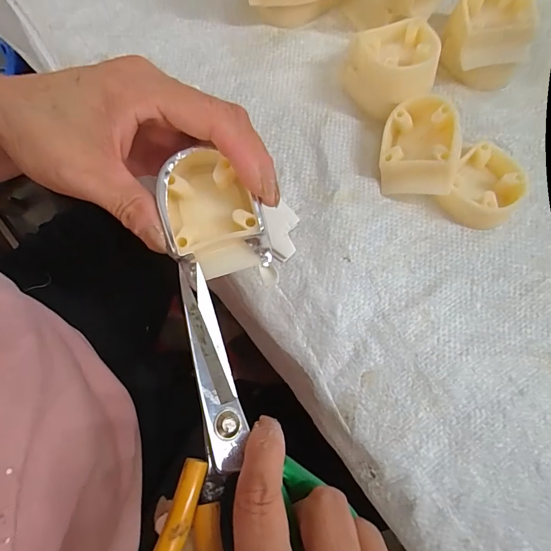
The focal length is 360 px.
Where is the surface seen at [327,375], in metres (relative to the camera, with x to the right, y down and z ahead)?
(0.032, 0.063, 0.229)

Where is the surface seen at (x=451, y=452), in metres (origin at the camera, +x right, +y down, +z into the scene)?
(0.105, 0.106, 0.217)

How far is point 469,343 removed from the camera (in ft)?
0.758

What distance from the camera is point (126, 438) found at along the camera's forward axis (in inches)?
10.61

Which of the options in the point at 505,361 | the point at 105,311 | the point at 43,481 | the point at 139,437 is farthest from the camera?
the point at 105,311

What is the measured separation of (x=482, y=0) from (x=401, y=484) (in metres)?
0.324

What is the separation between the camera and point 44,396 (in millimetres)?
222

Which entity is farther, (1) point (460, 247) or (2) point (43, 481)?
(1) point (460, 247)

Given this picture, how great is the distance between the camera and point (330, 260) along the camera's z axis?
9.45 inches

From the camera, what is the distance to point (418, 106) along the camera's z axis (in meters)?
0.242

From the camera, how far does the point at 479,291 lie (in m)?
0.240

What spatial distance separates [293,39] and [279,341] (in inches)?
9.10

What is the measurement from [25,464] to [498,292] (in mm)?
298

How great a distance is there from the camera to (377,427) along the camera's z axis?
221 millimetres

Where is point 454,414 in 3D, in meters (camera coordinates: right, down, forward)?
(0.109, 0.085, 0.222)

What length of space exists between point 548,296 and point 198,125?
0.239 m

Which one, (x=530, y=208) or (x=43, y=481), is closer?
(x=43, y=481)

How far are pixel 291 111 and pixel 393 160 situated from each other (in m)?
0.085

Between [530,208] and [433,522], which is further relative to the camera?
[530,208]

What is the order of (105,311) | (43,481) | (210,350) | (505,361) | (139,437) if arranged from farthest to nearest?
1. (105,311)
2. (139,437)
3. (505,361)
4. (43,481)
5. (210,350)

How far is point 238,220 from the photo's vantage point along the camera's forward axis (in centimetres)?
17.4

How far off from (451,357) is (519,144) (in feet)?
0.530

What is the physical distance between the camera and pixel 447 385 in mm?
225
